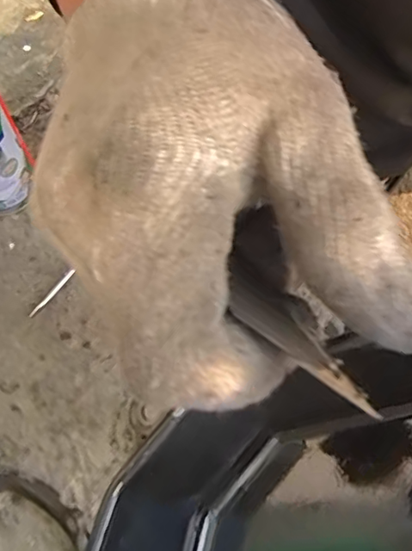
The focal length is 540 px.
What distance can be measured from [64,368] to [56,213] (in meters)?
0.351

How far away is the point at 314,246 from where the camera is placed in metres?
0.125

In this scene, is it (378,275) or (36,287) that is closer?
(378,275)

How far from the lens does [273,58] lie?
0.442ft

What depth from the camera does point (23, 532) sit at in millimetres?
436

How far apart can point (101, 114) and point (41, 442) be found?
0.378m

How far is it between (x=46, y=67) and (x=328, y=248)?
57.2 centimetres

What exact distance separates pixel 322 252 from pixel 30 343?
40.5 centimetres

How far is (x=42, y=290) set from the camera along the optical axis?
1.673 ft

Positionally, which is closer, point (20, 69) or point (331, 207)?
point (331, 207)

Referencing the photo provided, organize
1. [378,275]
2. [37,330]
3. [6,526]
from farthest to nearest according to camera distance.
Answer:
[37,330] > [6,526] > [378,275]

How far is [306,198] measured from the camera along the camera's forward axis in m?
0.126

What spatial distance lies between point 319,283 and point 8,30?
25.26 inches

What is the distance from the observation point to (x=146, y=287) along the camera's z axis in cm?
11.8

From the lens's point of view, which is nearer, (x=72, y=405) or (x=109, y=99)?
(x=109, y=99)

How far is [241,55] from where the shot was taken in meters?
0.131

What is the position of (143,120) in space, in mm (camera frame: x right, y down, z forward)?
(-15, -37, 123)

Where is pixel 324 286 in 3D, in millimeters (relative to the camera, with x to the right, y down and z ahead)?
(27, 2, 124)

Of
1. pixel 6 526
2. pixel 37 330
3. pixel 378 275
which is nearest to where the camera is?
pixel 378 275

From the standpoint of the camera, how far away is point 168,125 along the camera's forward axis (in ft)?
0.401

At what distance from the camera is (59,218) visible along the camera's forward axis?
0.139 m

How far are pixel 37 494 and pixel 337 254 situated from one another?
380 mm

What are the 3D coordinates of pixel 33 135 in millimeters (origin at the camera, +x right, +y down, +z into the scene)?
(-185, -151, 567)
